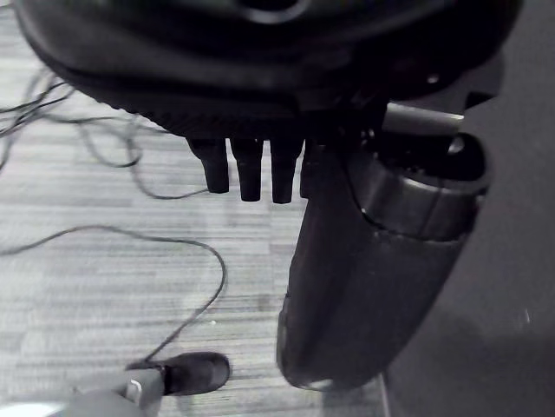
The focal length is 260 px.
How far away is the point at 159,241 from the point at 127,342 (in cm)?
21.9

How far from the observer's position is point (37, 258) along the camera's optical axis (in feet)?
1.887

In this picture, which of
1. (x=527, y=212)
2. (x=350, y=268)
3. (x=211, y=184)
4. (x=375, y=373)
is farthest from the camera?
(x=527, y=212)

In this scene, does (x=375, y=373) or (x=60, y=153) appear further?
(x=60, y=153)

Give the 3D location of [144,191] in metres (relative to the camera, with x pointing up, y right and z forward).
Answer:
(0.076, -0.378, 0.677)

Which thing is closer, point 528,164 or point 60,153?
point 528,164

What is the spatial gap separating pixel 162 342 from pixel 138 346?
0.046 metres

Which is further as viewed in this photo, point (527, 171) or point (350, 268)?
point (527, 171)

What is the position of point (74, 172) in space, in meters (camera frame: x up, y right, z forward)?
(0.126, -0.559, 0.676)

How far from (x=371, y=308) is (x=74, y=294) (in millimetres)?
695

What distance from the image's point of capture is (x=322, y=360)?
8.6 centimetres

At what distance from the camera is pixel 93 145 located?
0.720 m

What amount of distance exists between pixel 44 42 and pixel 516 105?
0.895ft

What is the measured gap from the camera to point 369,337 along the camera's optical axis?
0.077 metres

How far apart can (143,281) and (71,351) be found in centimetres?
17.3

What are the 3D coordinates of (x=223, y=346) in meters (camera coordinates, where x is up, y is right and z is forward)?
(-0.261, -0.141, 0.551)

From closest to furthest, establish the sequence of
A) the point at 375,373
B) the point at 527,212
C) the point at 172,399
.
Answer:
the point at 375,373, the point at 527,212, the point at 172,399

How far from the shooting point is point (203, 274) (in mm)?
604

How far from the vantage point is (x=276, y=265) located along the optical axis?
0.635 m

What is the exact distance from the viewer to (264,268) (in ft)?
2.061

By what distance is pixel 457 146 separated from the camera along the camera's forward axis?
54mm

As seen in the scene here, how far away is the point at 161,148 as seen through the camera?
744 mm

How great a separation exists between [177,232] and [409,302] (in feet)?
2.135
